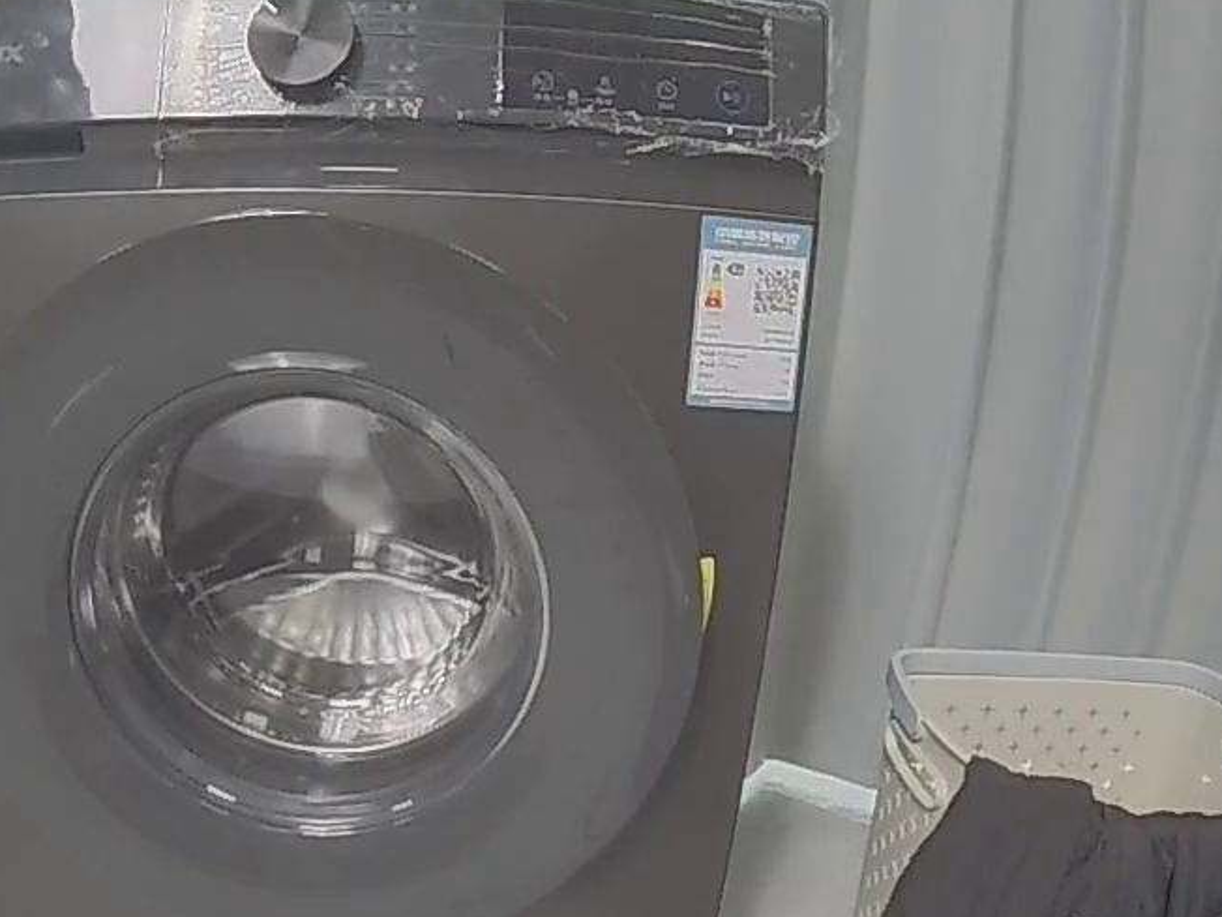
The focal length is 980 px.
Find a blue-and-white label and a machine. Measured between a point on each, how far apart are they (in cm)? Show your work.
Blue-and-white label: pixel (752, 265), depth ≈ 53.7 cm
Machine: pixel (327, 355), depth ≈ 53.0 cm
Difference in the image plane ≈ 24.9 cm
Depth difference = 53.7 - 53.0 = 0.7 cm
Total distance = √(difference in the image plane² + depth difference²) = √(24.9² + 0.7²) = 24.9 cm
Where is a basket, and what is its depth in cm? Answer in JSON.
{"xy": [1151, 734], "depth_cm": 87.7}
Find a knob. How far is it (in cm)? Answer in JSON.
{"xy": [302, 34], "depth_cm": 48.3}
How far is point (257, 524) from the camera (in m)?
0.658
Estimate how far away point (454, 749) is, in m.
0.657
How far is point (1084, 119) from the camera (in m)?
1.005
